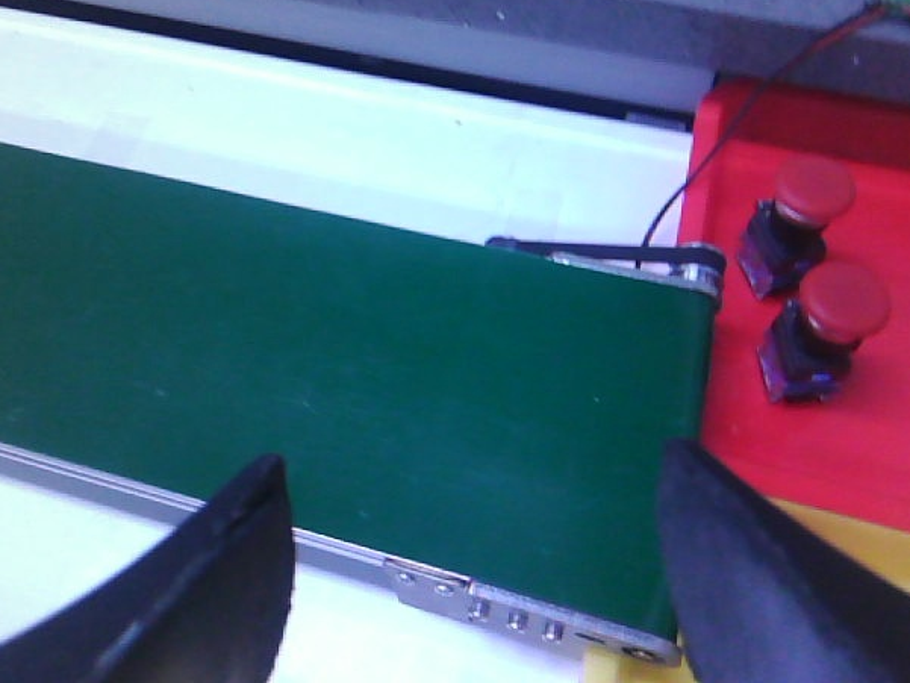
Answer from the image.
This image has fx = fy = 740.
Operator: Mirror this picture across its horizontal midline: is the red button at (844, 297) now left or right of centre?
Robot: right
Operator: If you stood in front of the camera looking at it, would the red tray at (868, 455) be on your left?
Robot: yes
